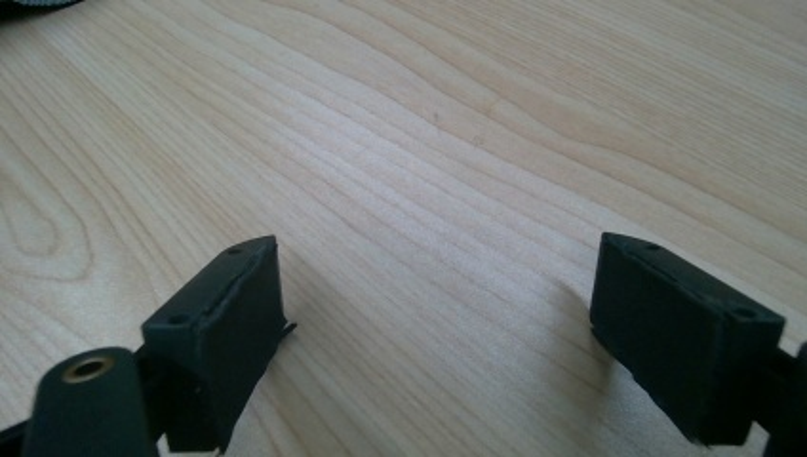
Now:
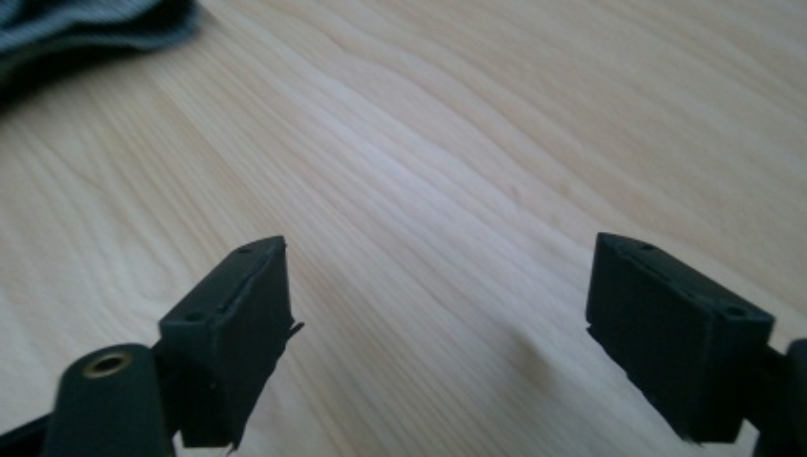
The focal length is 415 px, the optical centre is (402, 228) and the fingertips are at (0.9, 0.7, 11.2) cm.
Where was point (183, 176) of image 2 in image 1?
[76, 129]
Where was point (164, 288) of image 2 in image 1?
[49, 243]
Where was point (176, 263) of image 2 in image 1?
[63, 217]
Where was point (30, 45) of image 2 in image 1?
out of view
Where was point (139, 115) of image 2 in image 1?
[27, 72]
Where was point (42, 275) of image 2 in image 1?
out of view
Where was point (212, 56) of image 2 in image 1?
[112, 12]
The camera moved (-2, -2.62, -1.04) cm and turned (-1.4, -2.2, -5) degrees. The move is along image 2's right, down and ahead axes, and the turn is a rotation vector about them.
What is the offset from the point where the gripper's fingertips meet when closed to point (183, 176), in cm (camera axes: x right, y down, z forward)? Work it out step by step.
In image 1: (76, 129)
Lens distortion: small
Without the rotation = (76, 129) rotated by (1.4, 2.2, 5) degrees = (109, 94)
Shift in y = 94 - 176 = -82 px
Pixels from centre = 94 - 228 = -134 px
Depth = (focal length * move down - pixels from centre * move ahead) / shift = (415 * (-2.62) - (-134) * (-1.04)) / (-82) = (-1087.3 - 139.36) / (-82) = -1226.66 / (-82) = 15.0 cm
Right of the camera = (x - centre x) * depth / focal length = (183 - 402) * 15.0 / 415 = -7.9 cm
Down from the camera = (y - centre y) * depth / focal length = (176 - 228) * 15.0 / 415 = -1.9 cm
From the fingertips = (right, down, depth) - fingertips = (-7.9, -1.9, 15.0) - (0.9, 0.7, 11.2) = (-8.8, -2.6, 3.8) cm
Between the fingers? no
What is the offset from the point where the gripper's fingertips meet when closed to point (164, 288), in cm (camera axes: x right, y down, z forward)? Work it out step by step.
In image 1: (49, 243)
Lens distortion: small
Without the rotation = (49, 243) rotated by (1.4, 2.2, 5) degrees = (76, 203)
Shift in x = 76 - 164 = -88 px
Pixels from centre = 76 - 402 = -326 px
Depth = (focal length * move right - pixels from centre * move ahead) / shift = (415 * (-2) - (-326) * (-1.04)) / (-88) = (-830 - 339.04) / (-88) = -1169.04 / (-88) = 13.3 cm
Right of the camera = (x - centre x) * depth / focal length = (164 - 402) * 13.3 / 415 = -7.6 cm
Down from the camera = (y - centre y) * depth / focal length = (288 - 228) * 13.3 / 415 = 1.9 cm
From the fingertips = (right, down, depth) - fingertips = (-7.6, 1.9, 13.3) - (0.9, 0.7, 11.2) = (-8.5, 1.2, 2.1) cm
Between the fingers? no
